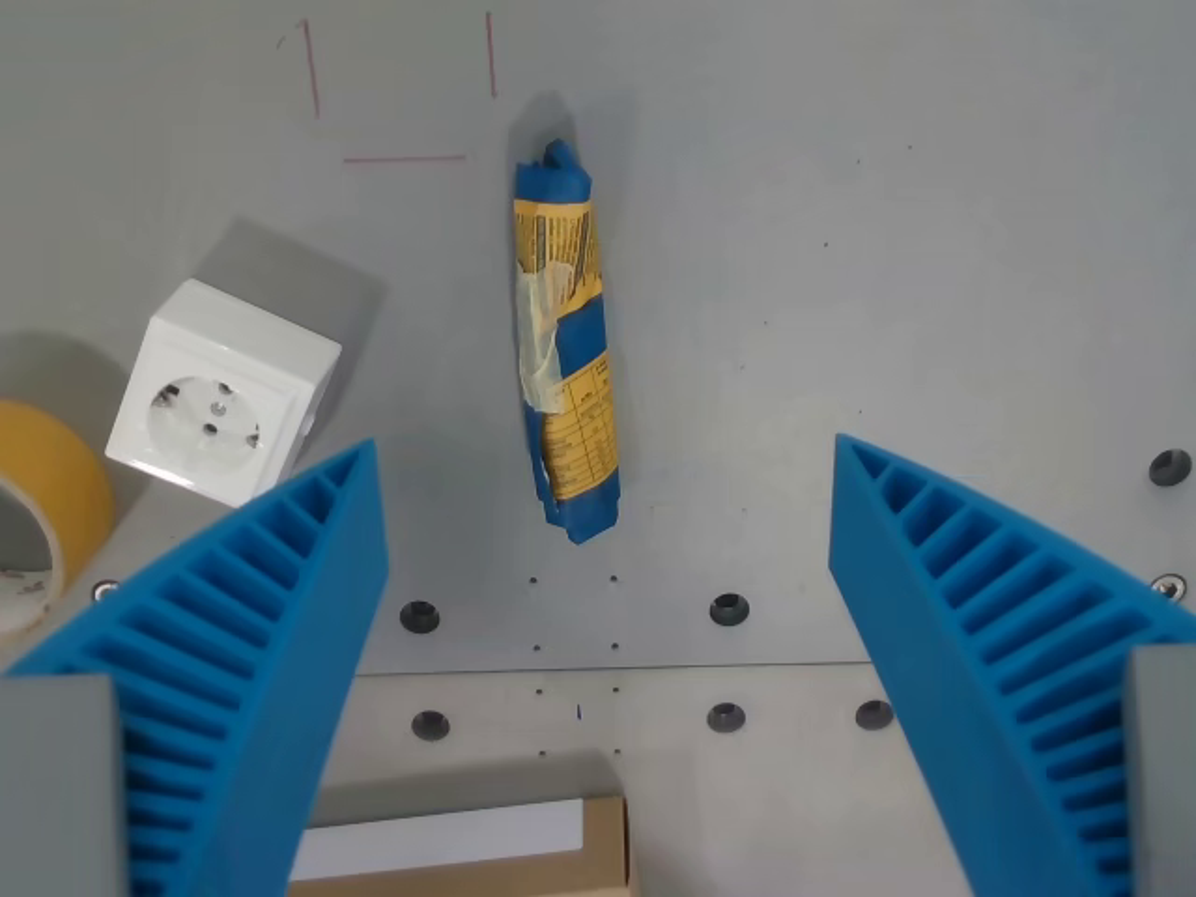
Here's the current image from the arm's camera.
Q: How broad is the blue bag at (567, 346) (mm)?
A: 36 mm
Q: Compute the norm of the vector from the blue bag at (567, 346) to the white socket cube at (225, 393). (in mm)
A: 131 mm
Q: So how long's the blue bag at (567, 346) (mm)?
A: 155 mm
